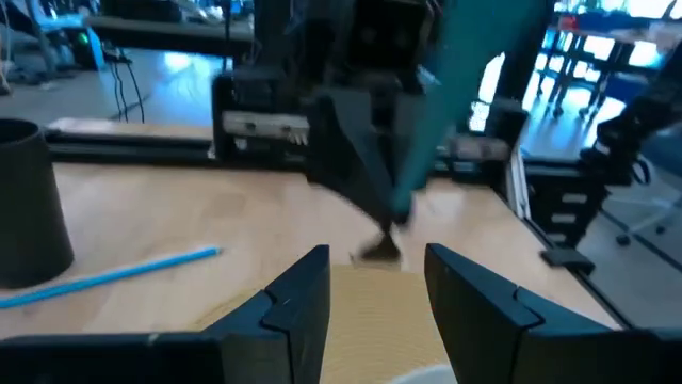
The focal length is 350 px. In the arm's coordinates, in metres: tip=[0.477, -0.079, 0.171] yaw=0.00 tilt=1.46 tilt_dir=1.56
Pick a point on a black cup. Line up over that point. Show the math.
Black cup: at (27, 202)
Going straight down, the gripper lands: below the image
Offset right in the image ≈ -0.253 m
Offset up in the image ≈ 0.148 m
Image right, in the arm's axes = (cos(yaw), sin(yaw)) = (cos(0.00), sin(0.00)) = (1.000, 0.000)
Image up, in the arm's axes = (-sin(yaw), cos(yaw)) = (0.000, 1.000)
Move = offset right * image right + offset up * image up = -0.253 * (1.000, 0.000) + 0.148 * (0.000, 1.000) = (-0.253, 0.148) m
Goal = tip + move = (0.477, -0.079) + (-0.253, 0.148) = (0.224, 0.069) m
Distance to move = sqrt((-0.253)^2 + 0.148^2) = 0.293 m
Lined up already (within 0.02 m)? 0.293 >= 0.02, so no
